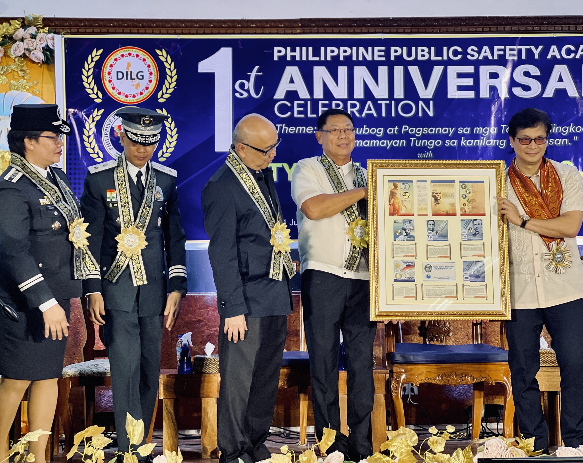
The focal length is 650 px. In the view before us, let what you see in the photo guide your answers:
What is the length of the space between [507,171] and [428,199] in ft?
1.50

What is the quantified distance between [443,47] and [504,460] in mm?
3885

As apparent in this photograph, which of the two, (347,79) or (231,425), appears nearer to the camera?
(231,425)

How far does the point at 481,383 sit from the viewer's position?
151 inches

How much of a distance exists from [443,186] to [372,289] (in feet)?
2.15

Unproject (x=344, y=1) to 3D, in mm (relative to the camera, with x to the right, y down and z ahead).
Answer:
(375, -1627, 4566)

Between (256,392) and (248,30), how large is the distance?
261cm

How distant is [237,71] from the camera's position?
178 inches

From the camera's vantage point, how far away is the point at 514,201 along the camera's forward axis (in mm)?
3223

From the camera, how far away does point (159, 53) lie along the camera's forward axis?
14.9 feet

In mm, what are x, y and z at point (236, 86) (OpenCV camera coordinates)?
(-382, -1020, 4531)

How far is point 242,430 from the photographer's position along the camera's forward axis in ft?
9.69

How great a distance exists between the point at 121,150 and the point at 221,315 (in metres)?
2.09

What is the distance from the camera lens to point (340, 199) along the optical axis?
10.1ft

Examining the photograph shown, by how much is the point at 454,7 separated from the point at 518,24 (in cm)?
46

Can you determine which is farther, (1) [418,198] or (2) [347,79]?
(2) [347,79]

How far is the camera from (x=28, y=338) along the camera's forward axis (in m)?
2.88

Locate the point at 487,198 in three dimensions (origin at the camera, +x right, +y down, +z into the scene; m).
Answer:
(0.98, -0.16, 3.22)

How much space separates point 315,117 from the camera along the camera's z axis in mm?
4547

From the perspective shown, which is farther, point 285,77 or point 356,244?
point 285,77

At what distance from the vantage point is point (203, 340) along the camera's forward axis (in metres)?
4.52
